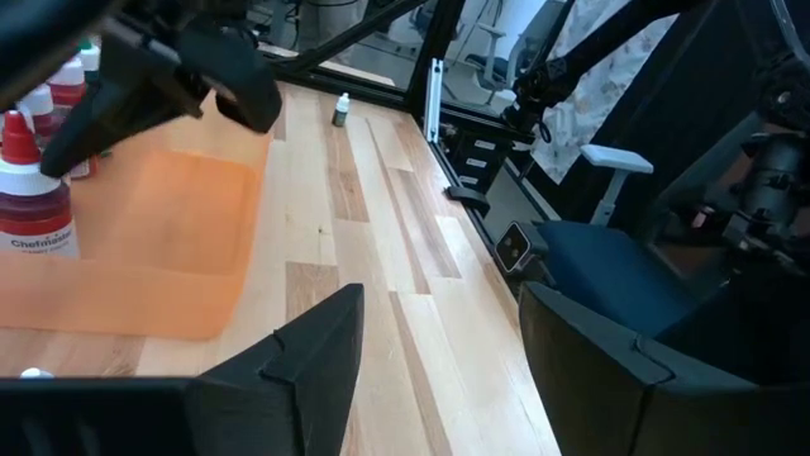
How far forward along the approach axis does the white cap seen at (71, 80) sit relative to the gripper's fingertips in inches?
8.8

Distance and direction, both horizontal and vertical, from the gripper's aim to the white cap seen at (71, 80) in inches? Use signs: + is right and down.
-10.3, -2.3

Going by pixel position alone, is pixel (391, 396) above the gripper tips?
no

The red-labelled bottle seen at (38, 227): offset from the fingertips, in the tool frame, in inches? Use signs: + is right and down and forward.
-8.8, 0.8, 4.8

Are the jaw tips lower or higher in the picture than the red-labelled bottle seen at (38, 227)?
lower

